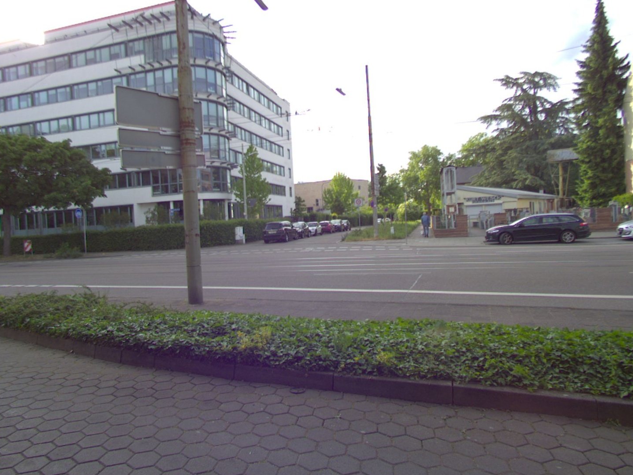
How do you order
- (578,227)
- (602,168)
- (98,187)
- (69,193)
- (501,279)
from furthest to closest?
(602,168) → (98,187) → (69,193) → (578,227) → (501,279)

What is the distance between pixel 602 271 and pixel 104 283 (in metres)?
14.8

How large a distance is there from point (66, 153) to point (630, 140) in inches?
1755

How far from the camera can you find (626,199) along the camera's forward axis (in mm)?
36235

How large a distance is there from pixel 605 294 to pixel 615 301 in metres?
0.67

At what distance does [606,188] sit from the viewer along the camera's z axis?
40.6 meters

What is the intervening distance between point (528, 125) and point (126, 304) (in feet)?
254

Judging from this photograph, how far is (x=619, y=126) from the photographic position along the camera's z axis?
138ft

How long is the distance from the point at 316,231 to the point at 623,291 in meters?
35.6

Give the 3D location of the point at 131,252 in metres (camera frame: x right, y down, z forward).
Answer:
(-14.06, 1.11, 32.27)

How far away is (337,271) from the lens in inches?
581

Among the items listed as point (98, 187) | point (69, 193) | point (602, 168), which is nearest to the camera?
point (69, 193)

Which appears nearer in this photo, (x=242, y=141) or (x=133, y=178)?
(x=133, y=178)

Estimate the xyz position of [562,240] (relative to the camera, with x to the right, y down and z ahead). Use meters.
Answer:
(12.37, 0.13, 23.21)

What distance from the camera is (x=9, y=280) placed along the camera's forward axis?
1719cm

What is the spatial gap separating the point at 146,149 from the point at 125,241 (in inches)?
1036

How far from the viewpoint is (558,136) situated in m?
70.8

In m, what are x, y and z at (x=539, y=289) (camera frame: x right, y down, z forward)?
(4.77, 1.09, 9.87)

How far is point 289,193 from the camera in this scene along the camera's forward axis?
72.1 meters

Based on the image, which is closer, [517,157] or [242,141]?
[242,141]

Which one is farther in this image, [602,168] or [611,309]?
[602,168]

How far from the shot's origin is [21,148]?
94.7 ft

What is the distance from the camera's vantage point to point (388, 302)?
9.37 metres
